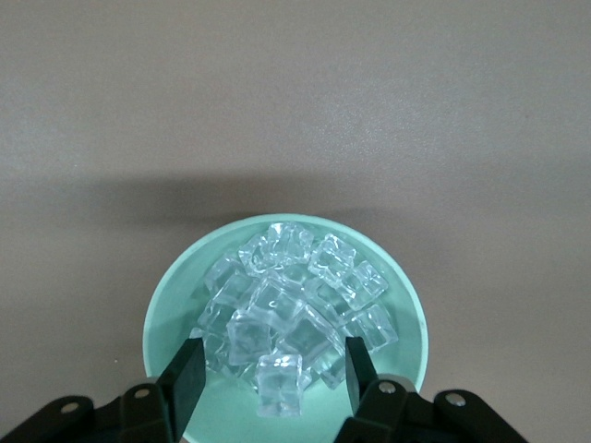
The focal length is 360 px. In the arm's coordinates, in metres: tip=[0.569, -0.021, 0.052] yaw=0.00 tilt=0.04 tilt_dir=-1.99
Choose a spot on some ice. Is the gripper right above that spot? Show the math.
Ice: at (278, 376)
Where the gripper would land: (277, 326)
Gap right in the picture ≈ 0.000 m
Gap up in the picture ≈ -0.025 m
Picture right, in the arm's axes = (cos(yaw), sin(yaw)) = (cos(0.00), sin(0.00)) = (1.000, 0.000)
Picture up, in the arm's axes = (-sin(yaw), cos(yaw)) = (0.000, 1.000)
Move = gap right × picture right + gap up × picture up = 0.000 × (1.000, 0.000) + (-0.025) × (0.000, 1.000) = (0.000, -0.025) m
Goal = tip + move = (0.569, -0.021) + (0.000, -0.025) = (0.569, -0.046) m
Length of the move = √(0.000² + (-0.025)²) = 0.025 m
Lined up (within 0.02 m)? 0.025 ≥ 0.02, so no
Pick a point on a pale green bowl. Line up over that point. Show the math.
Pale green bowl: at (224, 417)
Where the gripper would land: (277, 326)
Gap right in the picture ≈ -0.029 m
Gap up in the picture ≈ -0.047 m
Picture right, in the arm's axes = (cos(yaw), sin(yaw)) = (cos(0.00), sin(0.00)) = (1.000, 0.000)
Picture up, in the arm's axes = (-sin(yaw), cos(yaw)) = (0.000, 1.000)
Move = gap right × picture right + gap up × picture up = -0.029 × (1.000, 0.000) + (-0.047) × (0.000, 1.000) = (-0.029, -0.047) m
Goal = tip + move = (0.569, -0.021) + (-0.029, -0.047) = (0.540, -0.068) m
Length of the move = √((-0.029)² + (-0.047)²) = 0.055 m
Already lined up (within 0.02 m)? 0.055 ≥ 0.02, so no
